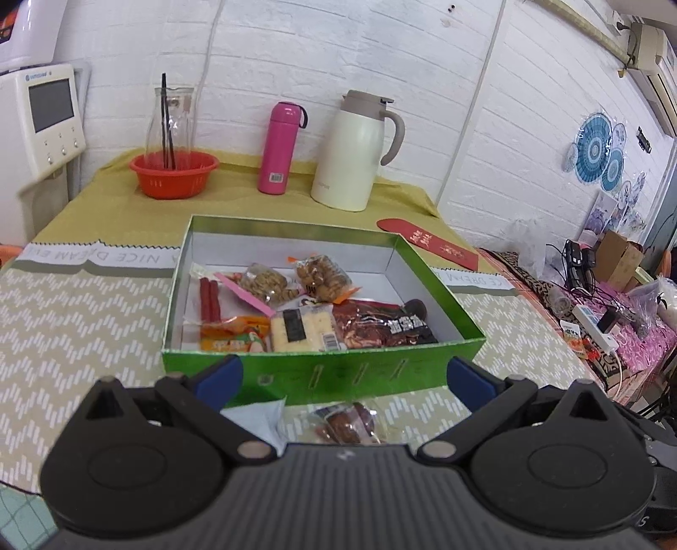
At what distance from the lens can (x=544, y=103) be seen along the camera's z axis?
0.736 metres

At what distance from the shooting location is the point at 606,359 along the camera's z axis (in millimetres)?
593

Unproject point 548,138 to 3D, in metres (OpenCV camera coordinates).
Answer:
(0.665, -0.477, 0.817)

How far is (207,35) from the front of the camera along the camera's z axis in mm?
452

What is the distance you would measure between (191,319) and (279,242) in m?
0.150

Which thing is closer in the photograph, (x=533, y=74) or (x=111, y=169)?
(x=111, y=169)

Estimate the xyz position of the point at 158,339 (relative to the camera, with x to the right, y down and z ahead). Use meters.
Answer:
(-0.179, 0.055, 0.253)

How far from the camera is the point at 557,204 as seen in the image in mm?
1000

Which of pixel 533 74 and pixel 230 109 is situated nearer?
pixel 230 109

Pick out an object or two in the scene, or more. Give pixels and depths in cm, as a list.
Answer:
- box [322,368]: 22.1 cm

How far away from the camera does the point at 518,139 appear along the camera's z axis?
2.614ft

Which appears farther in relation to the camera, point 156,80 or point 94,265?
point 156,80

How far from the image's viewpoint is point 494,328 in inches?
16.68

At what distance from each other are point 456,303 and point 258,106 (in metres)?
0.572

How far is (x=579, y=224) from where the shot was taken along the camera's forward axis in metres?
1.109

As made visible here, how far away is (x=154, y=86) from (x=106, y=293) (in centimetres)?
49.9

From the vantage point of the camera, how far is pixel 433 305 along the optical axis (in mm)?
355

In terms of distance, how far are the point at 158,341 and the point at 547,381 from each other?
455 millimetres
